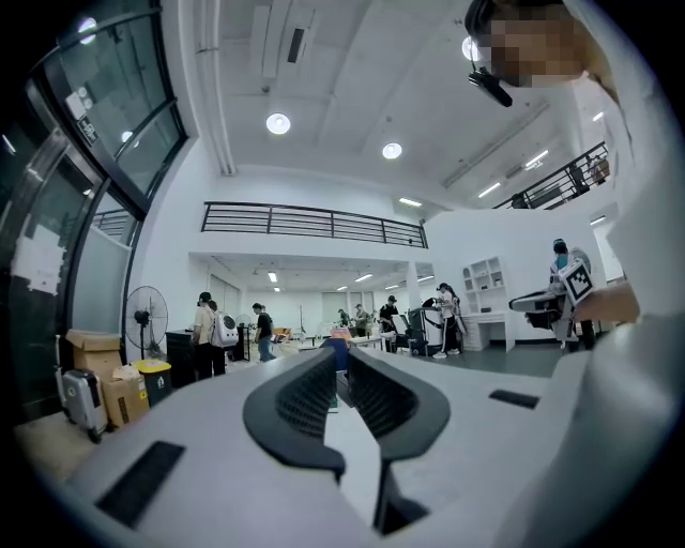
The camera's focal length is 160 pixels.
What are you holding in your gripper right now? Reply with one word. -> Nothing
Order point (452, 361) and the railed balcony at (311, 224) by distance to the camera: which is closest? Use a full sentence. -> Comparing point (452, 361) and the railed balcony at (311, 224), the smaller distance from the camera belongs to point (452, 361).
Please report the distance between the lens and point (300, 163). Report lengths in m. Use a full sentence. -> The scene depth at point (300, 163) is 3.85 m.
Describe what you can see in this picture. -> A wide fisheye view past two dark gripper fingers shows a bright, high-ceilinged white room with a railed upper level, several people standing around work tables, boxes and a suitcase by glass doors on the left, and a person with a blurred face close by on the right.
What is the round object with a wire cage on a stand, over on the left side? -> It is a standing electric fan.
